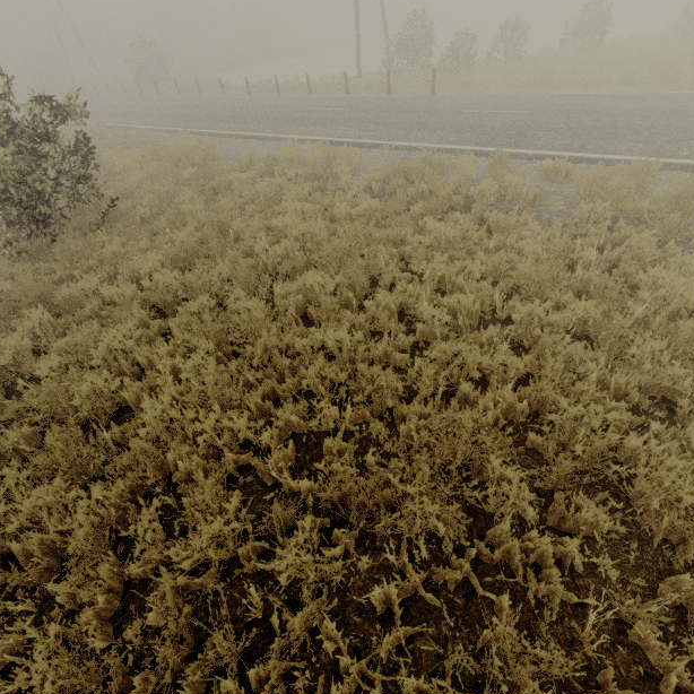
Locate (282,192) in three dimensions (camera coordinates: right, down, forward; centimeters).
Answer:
(-158, -375, 875)

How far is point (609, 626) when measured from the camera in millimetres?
2688

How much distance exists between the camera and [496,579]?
2970 mm

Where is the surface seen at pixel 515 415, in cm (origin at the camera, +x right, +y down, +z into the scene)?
(184, 74, 396)

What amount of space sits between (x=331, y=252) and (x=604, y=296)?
4.03m

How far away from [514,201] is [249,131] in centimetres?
1182

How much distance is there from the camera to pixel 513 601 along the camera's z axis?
2.85m

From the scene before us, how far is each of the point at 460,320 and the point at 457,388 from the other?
3.49 ft

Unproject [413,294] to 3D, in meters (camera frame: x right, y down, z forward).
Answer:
(1.01, -0.81, 5.56)

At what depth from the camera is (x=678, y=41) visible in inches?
770

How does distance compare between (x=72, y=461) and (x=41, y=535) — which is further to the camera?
(x=72, y=461)

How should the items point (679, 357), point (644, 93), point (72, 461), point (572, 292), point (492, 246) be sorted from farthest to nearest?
1. point (644, 93)
2. point (492, 246)
3. point (572, 292)
4. point (679, 357)
5. point (72, 461)

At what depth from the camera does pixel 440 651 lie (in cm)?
268

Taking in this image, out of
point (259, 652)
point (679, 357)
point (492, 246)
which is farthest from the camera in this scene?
point (492, 246)

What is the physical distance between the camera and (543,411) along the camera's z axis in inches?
158

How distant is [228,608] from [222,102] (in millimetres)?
24917

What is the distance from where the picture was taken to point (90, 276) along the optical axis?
6.82 m

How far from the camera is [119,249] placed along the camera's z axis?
24.8ft

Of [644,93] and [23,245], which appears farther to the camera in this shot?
[644,93]

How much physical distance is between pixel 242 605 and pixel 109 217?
10.1 metres

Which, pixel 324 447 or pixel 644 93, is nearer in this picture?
pixel 324 447

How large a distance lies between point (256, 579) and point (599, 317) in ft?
15.7

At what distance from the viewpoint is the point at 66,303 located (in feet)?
21.0
